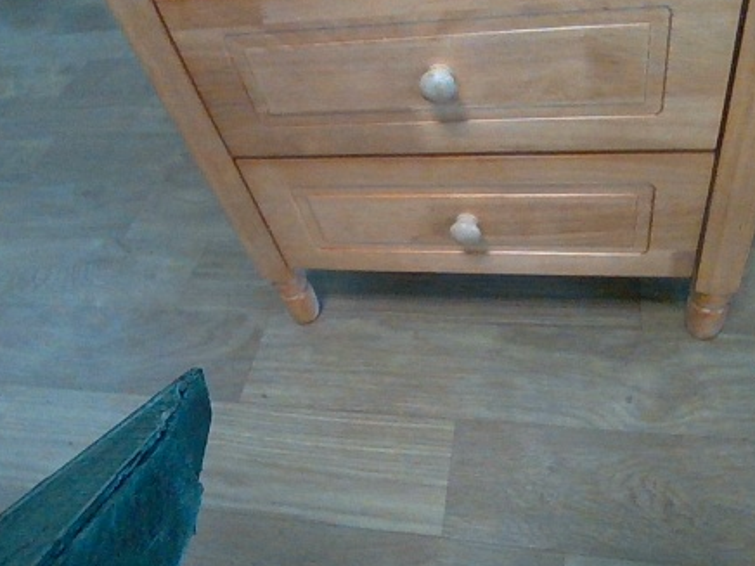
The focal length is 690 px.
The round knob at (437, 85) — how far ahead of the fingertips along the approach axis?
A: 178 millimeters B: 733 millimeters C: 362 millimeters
C
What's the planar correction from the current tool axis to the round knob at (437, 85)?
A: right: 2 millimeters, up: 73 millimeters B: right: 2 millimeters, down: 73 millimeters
B
